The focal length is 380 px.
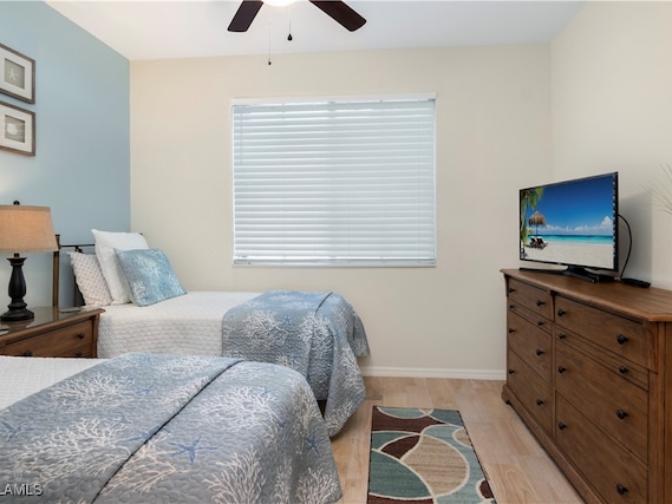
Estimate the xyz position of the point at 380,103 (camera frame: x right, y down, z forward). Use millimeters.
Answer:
(387, -1281, 3298)

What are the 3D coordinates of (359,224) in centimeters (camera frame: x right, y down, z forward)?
(21, -24, 333)

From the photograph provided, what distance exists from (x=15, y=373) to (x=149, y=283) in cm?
140

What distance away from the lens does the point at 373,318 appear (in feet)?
10.8

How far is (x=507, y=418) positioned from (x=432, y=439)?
0.63 metres

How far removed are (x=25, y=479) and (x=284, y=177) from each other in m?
2.86

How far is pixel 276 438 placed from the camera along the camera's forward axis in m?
1.06

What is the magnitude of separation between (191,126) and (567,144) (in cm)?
312

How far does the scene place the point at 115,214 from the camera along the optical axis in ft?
10.9

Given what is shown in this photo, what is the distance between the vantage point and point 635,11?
210 cm

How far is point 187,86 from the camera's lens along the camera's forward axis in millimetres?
3456

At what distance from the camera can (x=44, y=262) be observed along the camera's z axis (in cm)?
259

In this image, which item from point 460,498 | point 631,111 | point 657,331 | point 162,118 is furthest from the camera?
point 162,118

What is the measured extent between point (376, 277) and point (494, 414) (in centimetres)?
134

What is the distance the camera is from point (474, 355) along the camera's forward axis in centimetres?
324

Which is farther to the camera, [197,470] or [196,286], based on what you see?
[196,286]

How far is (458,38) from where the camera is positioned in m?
3.06

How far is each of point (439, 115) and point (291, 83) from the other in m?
1.31

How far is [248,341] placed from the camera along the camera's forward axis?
2276 millimetres

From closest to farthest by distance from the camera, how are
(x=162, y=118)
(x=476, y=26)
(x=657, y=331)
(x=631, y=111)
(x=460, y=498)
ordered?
1. (x=657, y=331)
2. (x=460, y=498)
3. (x=631, y=111)
4. (x=476, y=26)
5. (x=162, y=118)

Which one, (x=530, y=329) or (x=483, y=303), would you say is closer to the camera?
(x=530, y=329)

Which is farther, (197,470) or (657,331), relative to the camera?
(657,331)

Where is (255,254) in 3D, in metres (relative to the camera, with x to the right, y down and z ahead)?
(-0.72, 0.02, 3.45)
